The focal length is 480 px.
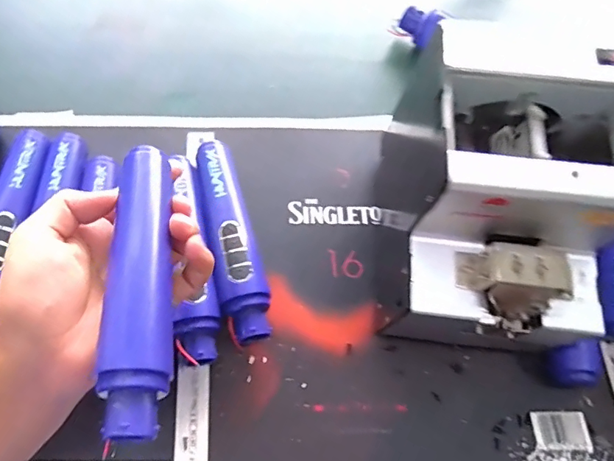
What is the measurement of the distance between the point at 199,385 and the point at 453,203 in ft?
0.723

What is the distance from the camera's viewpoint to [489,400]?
1.261ft

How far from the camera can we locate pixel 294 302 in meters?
0.397

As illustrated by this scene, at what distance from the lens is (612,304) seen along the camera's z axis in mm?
397

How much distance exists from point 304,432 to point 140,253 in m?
0.187

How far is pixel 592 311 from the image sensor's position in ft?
1.104

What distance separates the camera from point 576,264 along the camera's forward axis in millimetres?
349

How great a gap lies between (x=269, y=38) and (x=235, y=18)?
44 mm

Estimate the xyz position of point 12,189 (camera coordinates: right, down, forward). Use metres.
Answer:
(-0.240, -0.033, 0.358)

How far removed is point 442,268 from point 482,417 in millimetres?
127

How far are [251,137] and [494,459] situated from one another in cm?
32.5

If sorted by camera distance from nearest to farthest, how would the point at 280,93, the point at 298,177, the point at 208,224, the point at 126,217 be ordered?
the point at 126,217
the point at 208,224
the point at 298,177
the point at 280,93

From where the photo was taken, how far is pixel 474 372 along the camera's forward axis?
1.280 ft

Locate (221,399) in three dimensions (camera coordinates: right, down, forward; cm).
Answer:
(-6.6, 12.9, 35.4)

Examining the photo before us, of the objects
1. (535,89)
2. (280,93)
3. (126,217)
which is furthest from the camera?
(280,93)

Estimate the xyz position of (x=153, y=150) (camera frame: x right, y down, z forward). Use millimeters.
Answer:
(-100, -51, 300)

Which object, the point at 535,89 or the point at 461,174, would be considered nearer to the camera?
the point at 461,174

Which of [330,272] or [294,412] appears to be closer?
[294,412]

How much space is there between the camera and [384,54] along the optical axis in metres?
0.546

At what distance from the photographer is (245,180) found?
0.428m

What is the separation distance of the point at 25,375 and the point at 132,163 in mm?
140

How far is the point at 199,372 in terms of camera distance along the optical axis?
0.358m

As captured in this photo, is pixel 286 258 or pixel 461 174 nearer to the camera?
pixel 461 174
